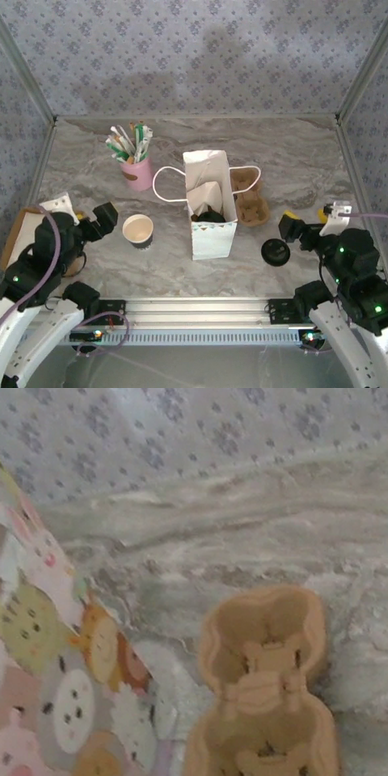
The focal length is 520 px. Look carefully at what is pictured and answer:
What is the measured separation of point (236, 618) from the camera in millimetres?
456

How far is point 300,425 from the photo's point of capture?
0.686 metres

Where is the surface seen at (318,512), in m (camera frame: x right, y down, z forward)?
(0.143, -0.080, 0.591)

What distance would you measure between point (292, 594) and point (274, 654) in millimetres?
56

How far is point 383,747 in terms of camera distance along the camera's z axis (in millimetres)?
364

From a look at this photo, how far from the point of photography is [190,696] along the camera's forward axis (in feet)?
1.525

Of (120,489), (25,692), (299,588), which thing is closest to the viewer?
(25,692)

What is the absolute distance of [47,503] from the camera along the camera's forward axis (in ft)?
2.869

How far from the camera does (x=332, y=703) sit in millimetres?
405

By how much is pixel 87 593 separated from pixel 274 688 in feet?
0.486

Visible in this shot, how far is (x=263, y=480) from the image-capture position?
682 mm

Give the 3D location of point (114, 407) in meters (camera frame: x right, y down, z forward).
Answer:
(-0.107, -0.240, 0.734)

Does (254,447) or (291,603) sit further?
(254,447)

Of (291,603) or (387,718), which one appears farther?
(291,603)

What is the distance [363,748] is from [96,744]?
0.629ft

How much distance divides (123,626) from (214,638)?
160 mm

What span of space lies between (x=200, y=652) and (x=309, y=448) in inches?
15.72

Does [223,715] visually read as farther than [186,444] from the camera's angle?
No

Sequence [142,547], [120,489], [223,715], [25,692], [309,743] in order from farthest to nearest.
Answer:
[120,489]
[142,547]
[223,715]
[309,743]
[25,692]

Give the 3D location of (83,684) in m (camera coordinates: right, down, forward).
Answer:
(-0.068, 0.064, 0.325)

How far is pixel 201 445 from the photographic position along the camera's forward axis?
74.3 centimetres

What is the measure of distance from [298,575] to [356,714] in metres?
0.175

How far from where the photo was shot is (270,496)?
2.131 feet
